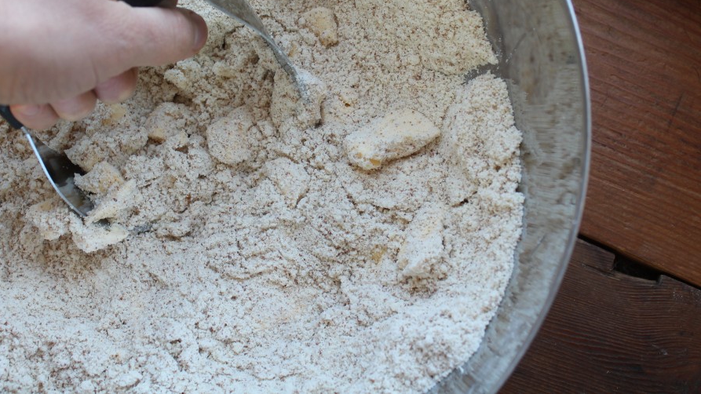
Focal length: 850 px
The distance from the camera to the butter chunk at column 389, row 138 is 0.383 m.
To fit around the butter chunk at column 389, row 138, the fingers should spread 0.020 m.
